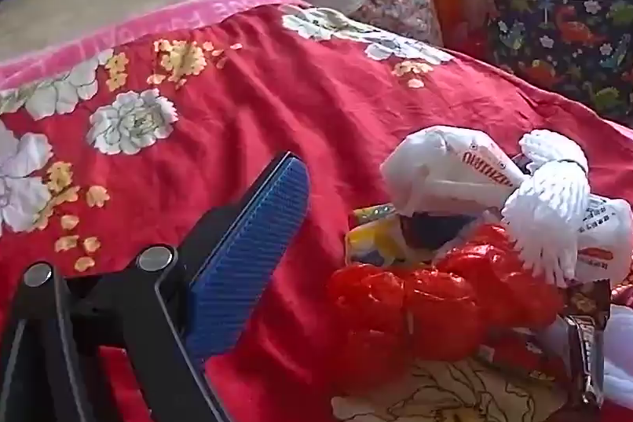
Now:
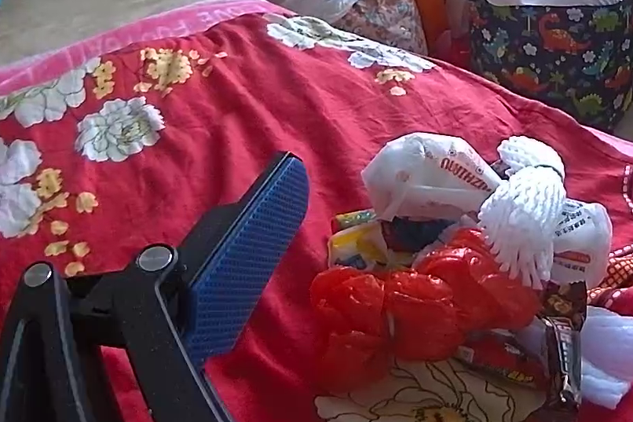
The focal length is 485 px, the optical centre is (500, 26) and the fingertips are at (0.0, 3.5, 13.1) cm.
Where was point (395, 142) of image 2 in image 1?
[415, 135]
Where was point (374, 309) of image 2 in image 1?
[393, 307]
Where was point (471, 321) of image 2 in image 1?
[492, 319]
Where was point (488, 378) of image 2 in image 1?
[509, 377]
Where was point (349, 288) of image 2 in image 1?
[368, 286]
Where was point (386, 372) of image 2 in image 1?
[405, 371]
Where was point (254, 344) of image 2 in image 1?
[268, 342]
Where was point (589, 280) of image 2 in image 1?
[612, 278]
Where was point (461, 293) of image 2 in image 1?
[483, 291]
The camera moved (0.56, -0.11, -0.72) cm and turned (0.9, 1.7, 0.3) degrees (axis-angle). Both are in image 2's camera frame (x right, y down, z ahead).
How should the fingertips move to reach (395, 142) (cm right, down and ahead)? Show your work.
Same point in image 1: (415, 135)
Lens distortion: small
Corrected for the turn = (415, 135) rotated by (-0.9, -1.7, -0.3) degrees = (400, 144)
Shift in x = 400 − 395 = 5 px, too small to triangulate
Estimated depth ≈ 30.1 cm
Right of the camera ≈ -6.8 cm
Down from the camera ≈ 7.5 cm
Offset = (right, down, depth) − fingertips = (-6.8, 7.5, 30.1) − (0.0, 3.5, 13.1) = (-6.8, 4.0, 17.0) cm
Would closing now pinch that exact spot? no
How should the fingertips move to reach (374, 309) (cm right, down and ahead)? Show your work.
Same point in image 1: (393, 307)
Lens distortion: too large to triangulate
Estimated depth ≈ 20.3 cm
Right of the camera ≈ -6.2 cm
Down from the camera ≈ 13.9 cm
Offset = (right, down, depth) − fingertips = (-6.2, 13.9, 20.3) − (0.0, 3.5, 13.1) = (-6.2, 10.4, 7.2) cm
Would closing now pinch that exact spot? no
